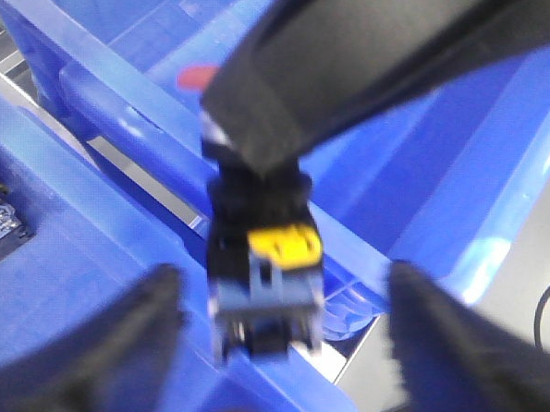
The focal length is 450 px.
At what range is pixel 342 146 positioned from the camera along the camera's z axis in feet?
1.316

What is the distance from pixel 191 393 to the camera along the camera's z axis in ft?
0.998

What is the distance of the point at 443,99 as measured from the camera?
432 millimetres

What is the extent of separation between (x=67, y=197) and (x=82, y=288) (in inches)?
5.51

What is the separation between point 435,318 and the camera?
10.0 centimetres

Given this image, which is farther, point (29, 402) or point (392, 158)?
point (392, 158)

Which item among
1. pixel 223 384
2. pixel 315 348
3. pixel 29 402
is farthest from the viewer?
pixel 223 384

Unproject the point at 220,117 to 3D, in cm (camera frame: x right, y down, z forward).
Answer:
(-1.2, -2.0, 10.2)

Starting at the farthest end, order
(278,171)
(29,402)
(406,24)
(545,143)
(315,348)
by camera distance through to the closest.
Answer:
(545,143)
(315,348)
(278,171)
(406,24)
(29,402)

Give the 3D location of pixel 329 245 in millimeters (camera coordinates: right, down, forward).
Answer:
(23, 17, 192)

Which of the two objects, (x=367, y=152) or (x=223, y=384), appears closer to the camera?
(x=223, y=384)

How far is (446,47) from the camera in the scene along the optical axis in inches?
3.70

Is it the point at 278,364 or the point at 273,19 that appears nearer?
the point at 273,19

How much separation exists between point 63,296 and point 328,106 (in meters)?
0.265

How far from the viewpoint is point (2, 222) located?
0.302 m

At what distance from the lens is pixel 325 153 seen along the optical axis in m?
0.396

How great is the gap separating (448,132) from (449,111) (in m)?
0.024

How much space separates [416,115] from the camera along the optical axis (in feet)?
1.381

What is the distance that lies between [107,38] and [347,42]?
14.01 inches

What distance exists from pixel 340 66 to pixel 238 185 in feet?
0.154

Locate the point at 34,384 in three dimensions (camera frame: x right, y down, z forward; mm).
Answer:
(-33, 24, 64)

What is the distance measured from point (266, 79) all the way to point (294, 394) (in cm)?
13.1

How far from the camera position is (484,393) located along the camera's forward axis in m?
0.083
